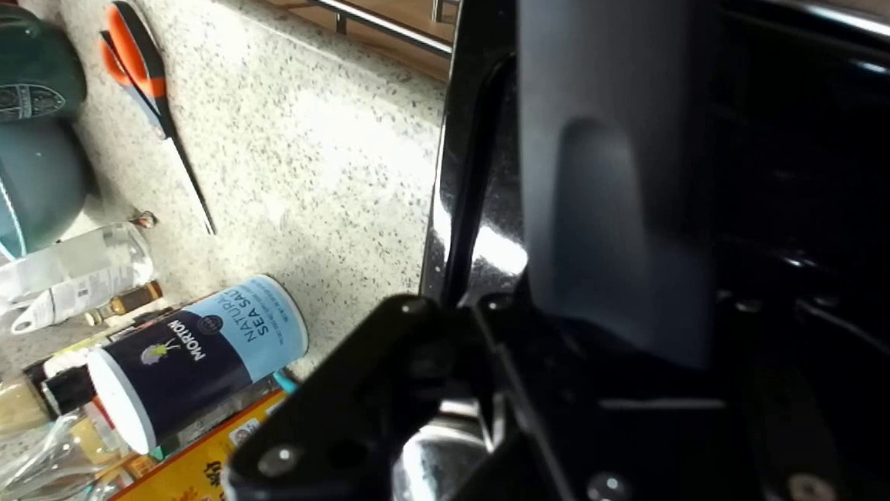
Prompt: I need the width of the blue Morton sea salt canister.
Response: 0.078 metres

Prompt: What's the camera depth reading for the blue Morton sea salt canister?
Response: 0.407 metres

